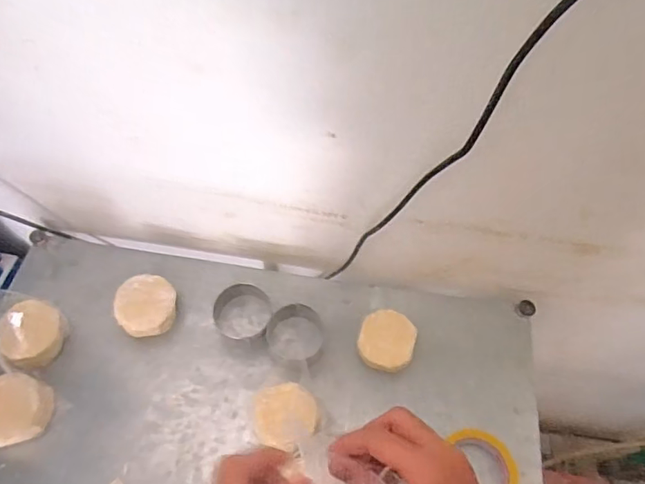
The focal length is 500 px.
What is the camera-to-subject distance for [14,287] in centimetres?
75.1

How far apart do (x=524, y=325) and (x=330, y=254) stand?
0.299m

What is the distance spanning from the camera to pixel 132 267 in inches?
30.48

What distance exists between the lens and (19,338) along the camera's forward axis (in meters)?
0.641

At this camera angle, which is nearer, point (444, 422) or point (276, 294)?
point (444, 422)

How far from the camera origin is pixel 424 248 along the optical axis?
0.678 metres

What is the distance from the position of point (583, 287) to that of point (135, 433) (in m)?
0.656

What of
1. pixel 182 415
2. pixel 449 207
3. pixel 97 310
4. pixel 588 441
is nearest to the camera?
pixel 449 207

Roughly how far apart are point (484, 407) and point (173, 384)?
0.428 metres

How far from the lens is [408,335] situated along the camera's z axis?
70.0 cm

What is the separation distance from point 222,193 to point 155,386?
281 millimetres

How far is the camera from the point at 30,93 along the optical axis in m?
0.564

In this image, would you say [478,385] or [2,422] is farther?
[478,385]

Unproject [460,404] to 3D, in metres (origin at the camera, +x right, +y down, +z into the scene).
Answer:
(0.189, 0.223, 0.683)

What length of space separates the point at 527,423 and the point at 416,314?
204 mm

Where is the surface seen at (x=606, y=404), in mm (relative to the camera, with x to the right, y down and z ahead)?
(719, 410, 1259)

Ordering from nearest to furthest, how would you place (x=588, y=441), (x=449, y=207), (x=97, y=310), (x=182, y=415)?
1. (x=449, y=207)
2. (x=182, y=415)
3. (x=97, y=310)
4. (x=588, y=441)

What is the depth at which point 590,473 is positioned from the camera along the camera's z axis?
51.11 inches

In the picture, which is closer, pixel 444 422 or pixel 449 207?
pixel 449 207

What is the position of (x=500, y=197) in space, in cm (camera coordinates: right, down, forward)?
(21.1, -5.3, 58.9)

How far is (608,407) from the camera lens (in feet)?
4.132

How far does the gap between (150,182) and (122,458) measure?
14.12 inches

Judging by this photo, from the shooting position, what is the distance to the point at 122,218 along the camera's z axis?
2.468ft
